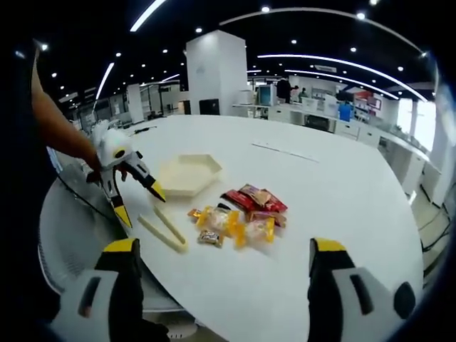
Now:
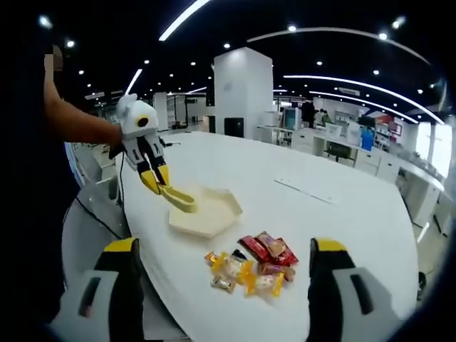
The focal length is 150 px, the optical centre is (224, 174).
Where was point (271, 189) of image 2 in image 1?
[250, 151]
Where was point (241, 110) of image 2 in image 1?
[215, 91]
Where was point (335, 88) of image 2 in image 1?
[311, 66]
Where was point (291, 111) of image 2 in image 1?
[266, 88]
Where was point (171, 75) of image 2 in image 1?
[143, 65]
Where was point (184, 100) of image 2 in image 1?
[157, 89]
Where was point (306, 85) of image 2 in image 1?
[280, 64]
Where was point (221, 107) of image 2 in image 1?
[196, 91]
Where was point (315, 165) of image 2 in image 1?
[294, 131]
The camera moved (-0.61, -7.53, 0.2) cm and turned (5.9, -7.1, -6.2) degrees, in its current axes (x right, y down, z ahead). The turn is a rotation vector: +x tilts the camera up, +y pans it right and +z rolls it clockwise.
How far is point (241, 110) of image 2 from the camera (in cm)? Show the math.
Same point in image 1: (215, 91)
Lens distortion: too large to triangulate
Depth: about 295.5 cm
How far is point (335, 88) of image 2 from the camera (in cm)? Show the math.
Same point in image 1: (311, 66)
Lens distortion: too large to triangulate
Depth: about 415.2 cm
